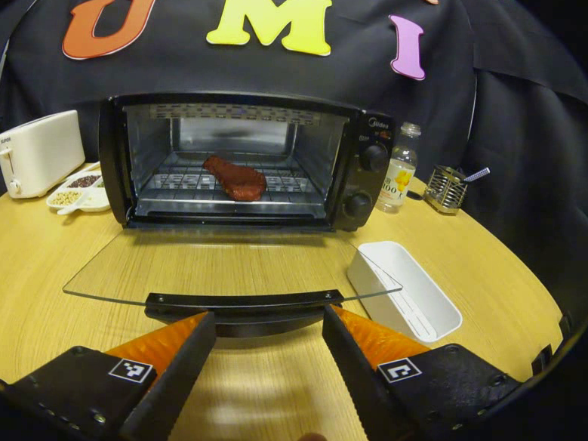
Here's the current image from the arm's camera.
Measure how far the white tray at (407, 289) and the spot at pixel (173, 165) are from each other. 16.2 in
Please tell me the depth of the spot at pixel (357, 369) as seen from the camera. 3.3 in
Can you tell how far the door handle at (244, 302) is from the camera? 6.1 in
